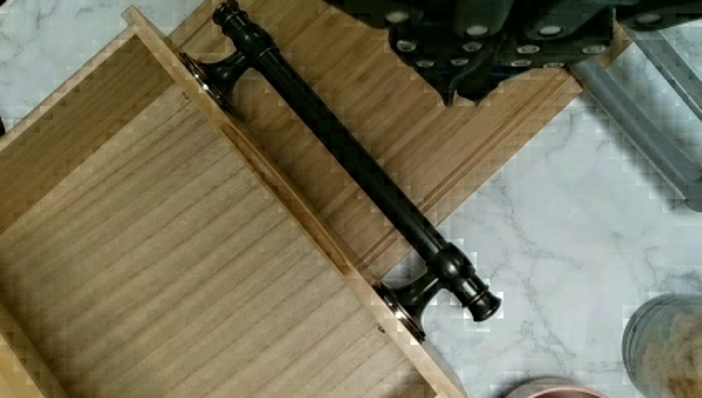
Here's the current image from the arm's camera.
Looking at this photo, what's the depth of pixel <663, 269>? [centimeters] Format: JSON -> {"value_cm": 42.9}
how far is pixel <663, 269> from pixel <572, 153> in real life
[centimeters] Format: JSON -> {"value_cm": 12.2}
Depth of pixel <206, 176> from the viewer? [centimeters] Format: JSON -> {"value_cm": 44.7}
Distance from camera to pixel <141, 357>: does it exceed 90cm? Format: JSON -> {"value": false}
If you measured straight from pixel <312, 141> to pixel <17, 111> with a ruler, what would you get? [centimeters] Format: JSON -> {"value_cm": 28.8}
